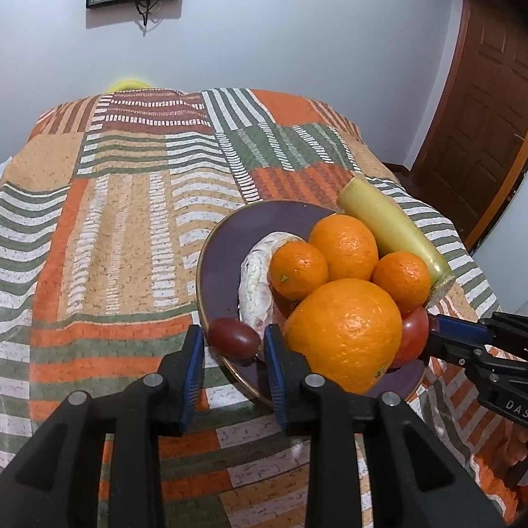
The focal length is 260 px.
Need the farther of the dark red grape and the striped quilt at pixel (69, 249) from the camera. The striped quilt is farther.
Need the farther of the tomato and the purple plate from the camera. The purple plate is farther.
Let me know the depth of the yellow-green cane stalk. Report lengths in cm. Roughly 15.3 centimeters.
